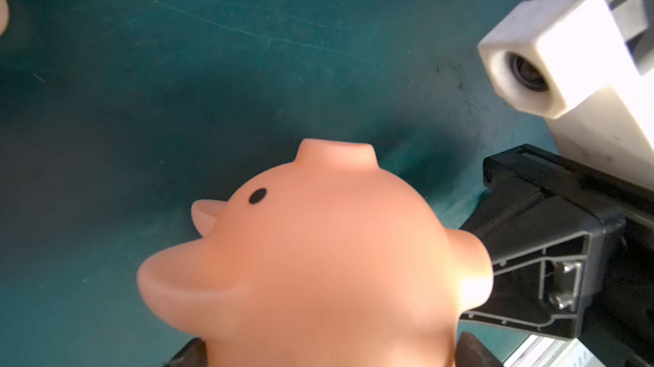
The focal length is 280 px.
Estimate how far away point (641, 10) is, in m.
0.082
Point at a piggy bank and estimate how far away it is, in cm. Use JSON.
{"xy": [324, 285], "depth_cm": 7.7}
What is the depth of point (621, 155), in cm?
10.7
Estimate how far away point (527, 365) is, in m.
0.302
